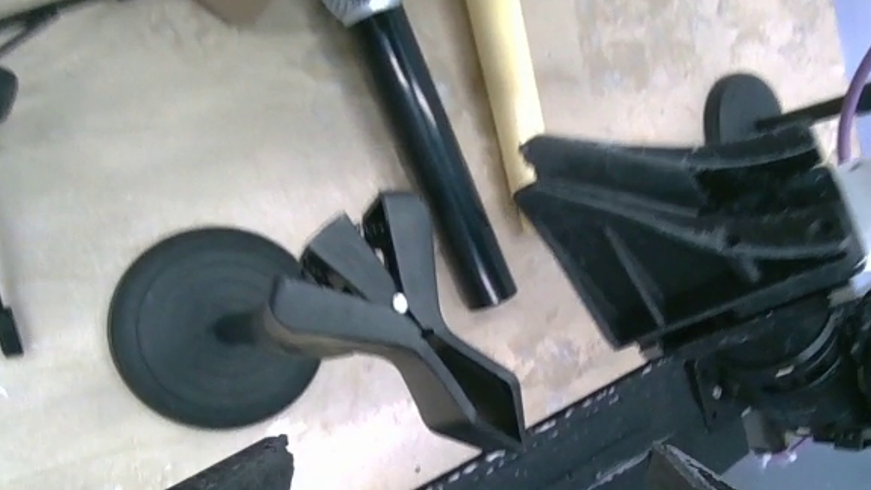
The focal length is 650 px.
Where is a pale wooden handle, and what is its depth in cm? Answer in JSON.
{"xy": [496, 14], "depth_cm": 41.8}
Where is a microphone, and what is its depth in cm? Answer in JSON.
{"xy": [439, 150], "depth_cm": 39.2}
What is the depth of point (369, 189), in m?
0.403
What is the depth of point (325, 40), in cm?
38.6
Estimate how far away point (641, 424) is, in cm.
53.3
